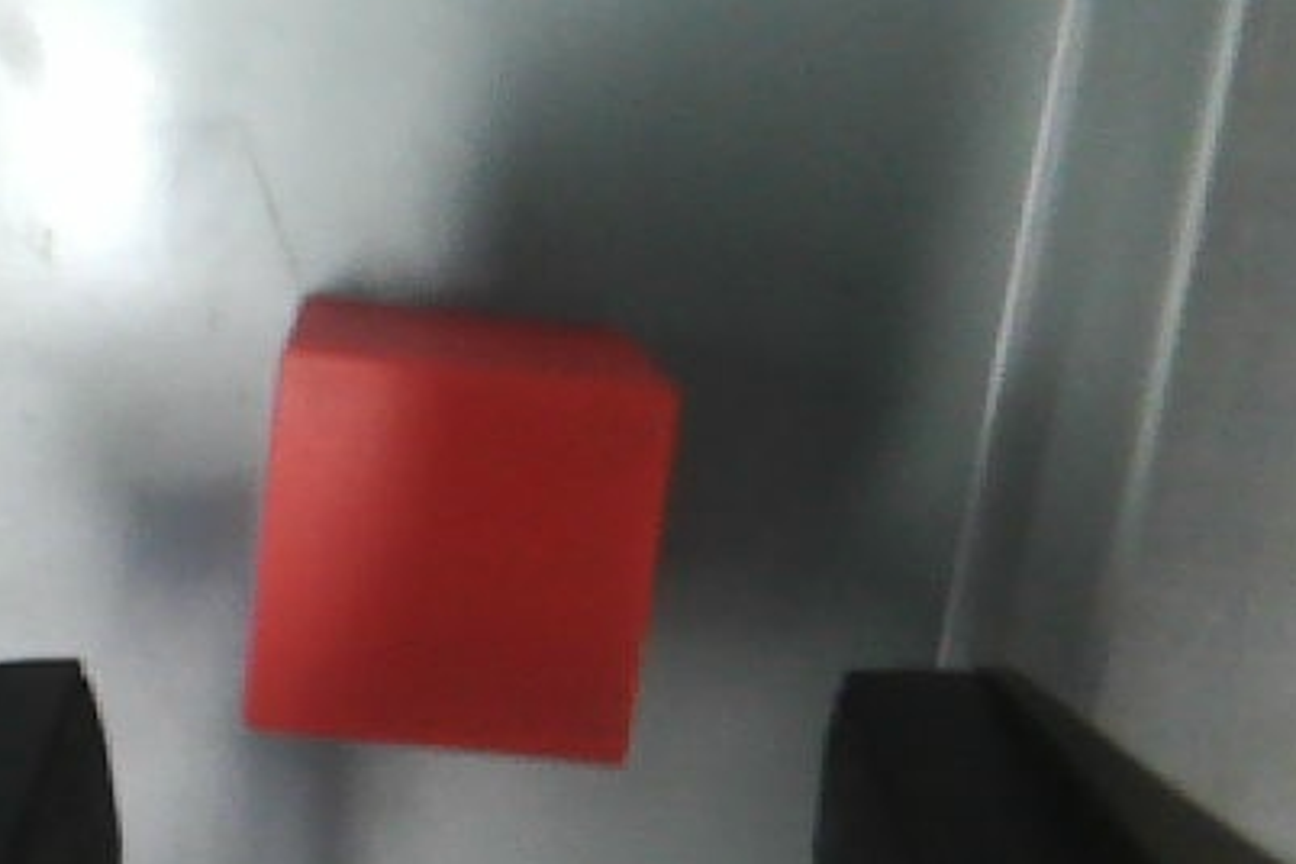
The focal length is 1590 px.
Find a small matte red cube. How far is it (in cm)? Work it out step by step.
Pixel: (472, 465)
Edge pixels: (267, 511), (654, 554)
Size in pixels = sqrt((654 - 267)^2 + (554 - 511)^2) = 389 px
True size ≈ 3.2 cm
Depth = focal length * true size / size in pixels = 1590 * 3.2 / 389 = 13.1 cm
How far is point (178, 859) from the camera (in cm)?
17.7
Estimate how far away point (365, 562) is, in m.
0.13
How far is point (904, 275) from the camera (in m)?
0.17
